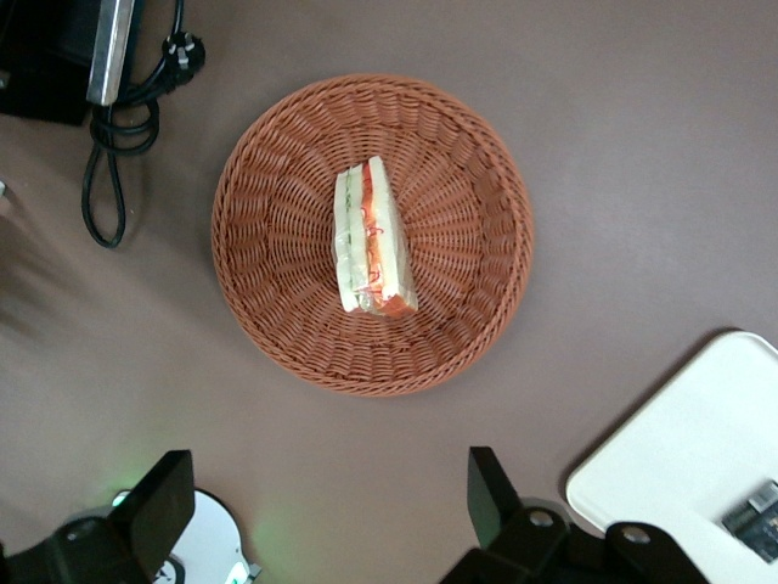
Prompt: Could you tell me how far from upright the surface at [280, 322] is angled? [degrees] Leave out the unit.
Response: 31

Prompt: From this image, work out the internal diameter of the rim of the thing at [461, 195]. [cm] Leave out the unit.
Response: 27.2

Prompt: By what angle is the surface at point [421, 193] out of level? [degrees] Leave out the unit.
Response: 12

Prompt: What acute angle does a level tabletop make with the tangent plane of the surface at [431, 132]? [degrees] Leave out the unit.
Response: 60

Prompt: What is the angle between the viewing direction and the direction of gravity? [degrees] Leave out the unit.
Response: 15

